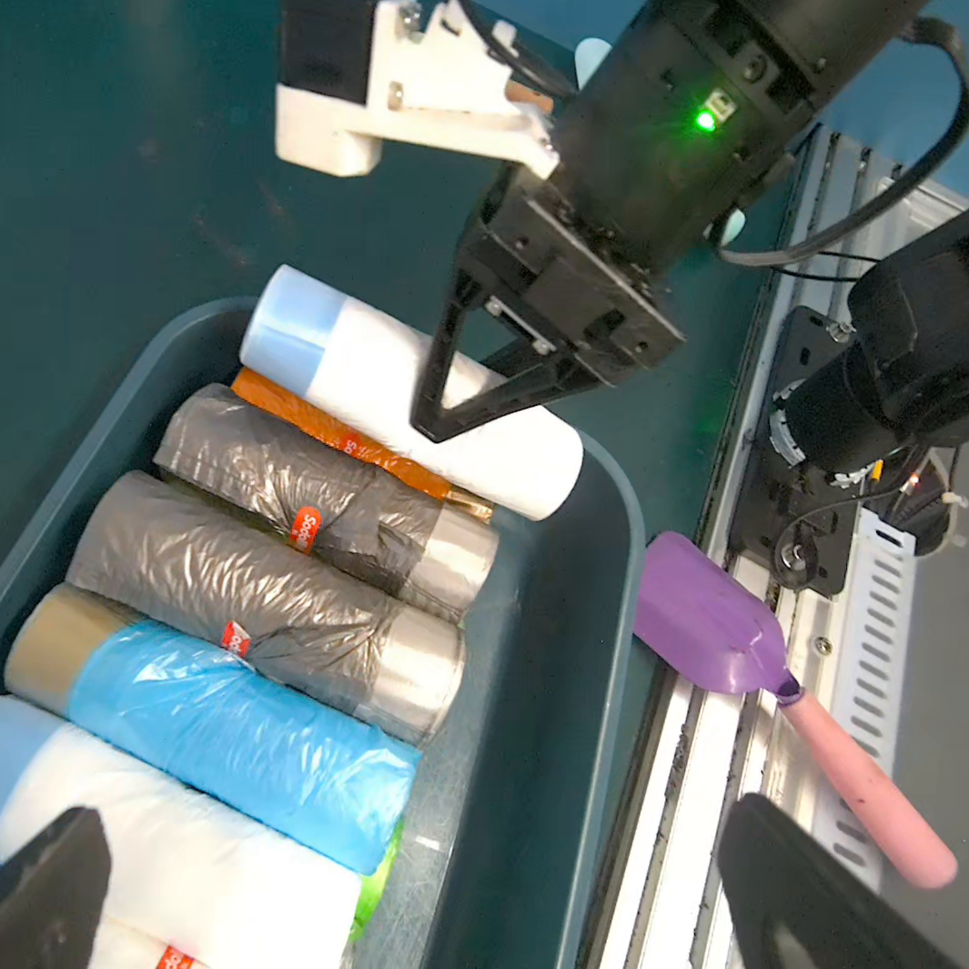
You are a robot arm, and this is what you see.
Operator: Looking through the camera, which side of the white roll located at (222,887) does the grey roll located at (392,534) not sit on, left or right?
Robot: left
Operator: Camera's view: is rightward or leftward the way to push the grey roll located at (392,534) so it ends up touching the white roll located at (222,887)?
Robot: leftward
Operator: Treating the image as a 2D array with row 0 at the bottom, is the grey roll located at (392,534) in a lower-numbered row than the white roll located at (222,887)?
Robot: no
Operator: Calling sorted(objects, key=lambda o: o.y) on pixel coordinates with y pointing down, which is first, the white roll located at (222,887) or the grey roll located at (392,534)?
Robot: the grey roll
